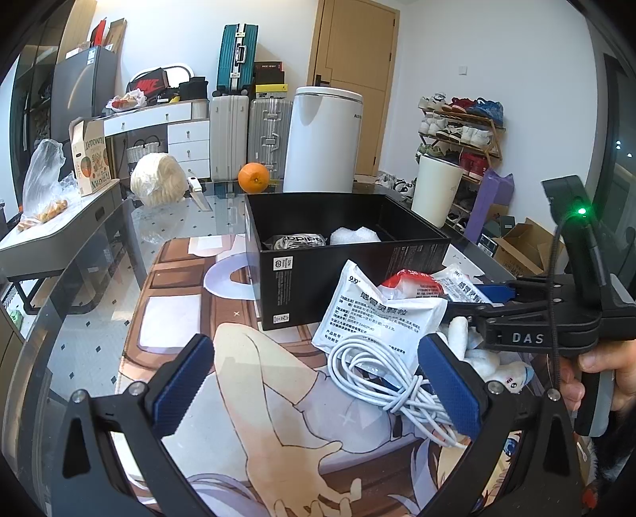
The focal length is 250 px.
Euclidean the spot at pixel (218, 263)–the spot at pixel (349, 301) (m)	0.16
the spot at pixel (146, 92) z distance from camera (m)	1.25
camera depth of the spot at pixel (349, 301) (m)	0.17
the spot at pixel (222, 96) → the spot at pixel (146, 92) length (m)	0.74
depth reading for the spot at pixel (516, 187) (m)	1.14
the spot at pixel (218, 263) depth value (m)	0.26
depth of the spot at pixel (218, 123) (m)	1.50
